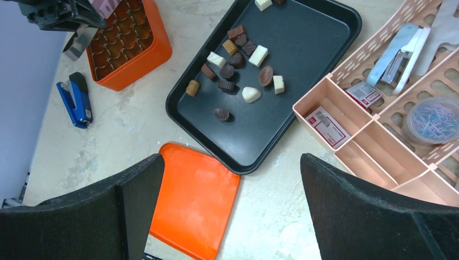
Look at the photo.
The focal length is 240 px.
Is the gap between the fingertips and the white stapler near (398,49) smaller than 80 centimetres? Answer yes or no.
yes
